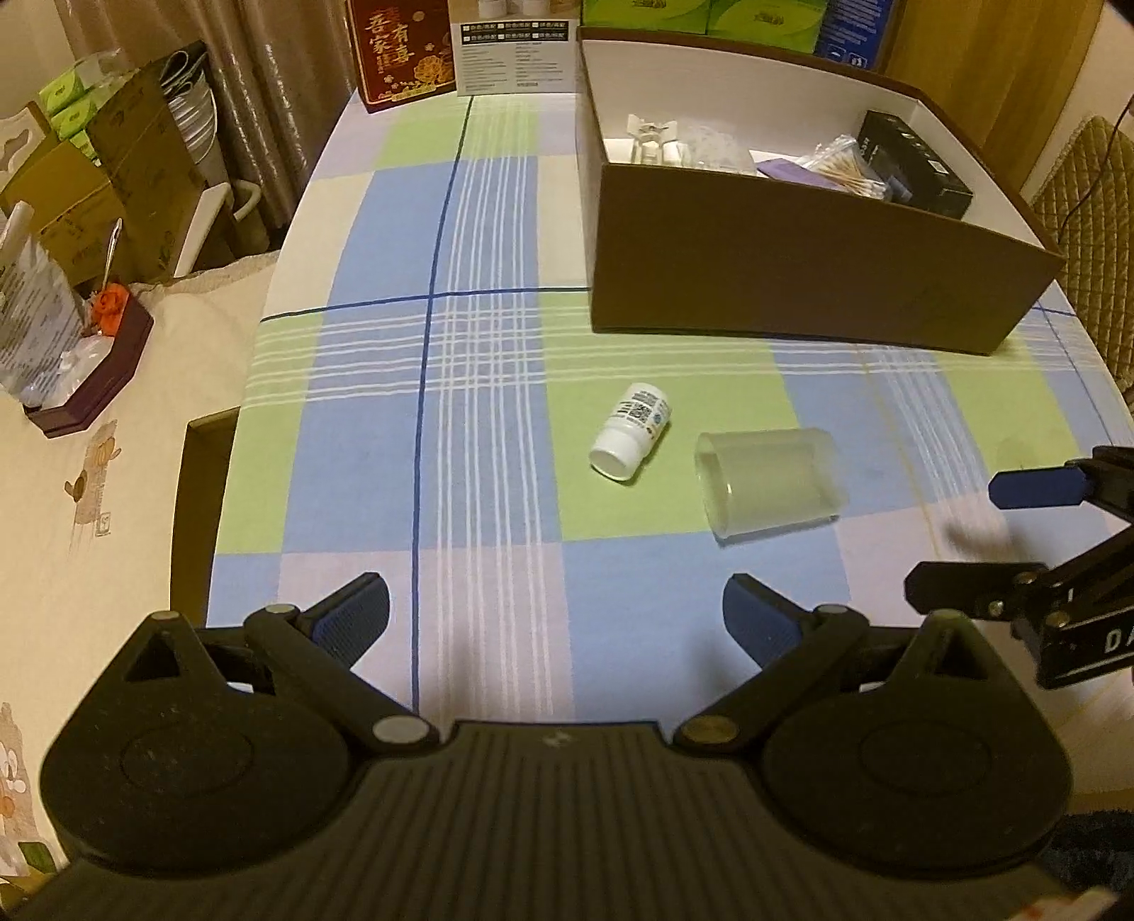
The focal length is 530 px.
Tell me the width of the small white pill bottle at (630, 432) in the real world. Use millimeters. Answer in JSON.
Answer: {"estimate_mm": 27}
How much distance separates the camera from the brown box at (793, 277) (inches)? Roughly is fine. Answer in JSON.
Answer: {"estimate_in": 11}
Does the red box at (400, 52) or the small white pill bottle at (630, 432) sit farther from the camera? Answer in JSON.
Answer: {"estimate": "red box"}
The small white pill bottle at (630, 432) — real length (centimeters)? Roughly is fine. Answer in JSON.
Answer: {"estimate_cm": 5}
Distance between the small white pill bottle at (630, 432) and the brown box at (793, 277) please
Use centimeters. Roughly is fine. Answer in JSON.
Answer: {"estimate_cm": 14}
